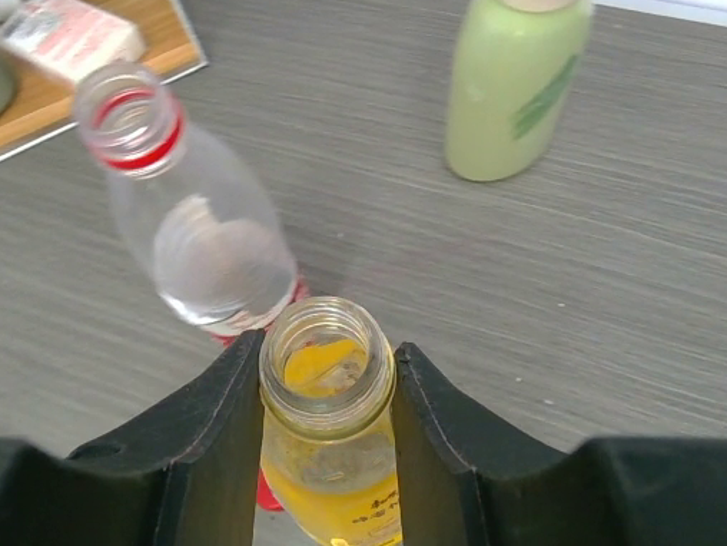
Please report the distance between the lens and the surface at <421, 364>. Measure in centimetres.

12.2 centimetres, roughly.

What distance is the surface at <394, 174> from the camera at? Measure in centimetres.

41.2 centimetres, roughly.

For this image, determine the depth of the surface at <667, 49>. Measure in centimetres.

Maybe 44.0 centimetres.

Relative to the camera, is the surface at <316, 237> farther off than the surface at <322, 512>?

Yes.

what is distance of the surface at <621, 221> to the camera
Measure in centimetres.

38.4 centimetres from the camera.

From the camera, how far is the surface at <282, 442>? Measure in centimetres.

It's about 14.1 centimetres away.

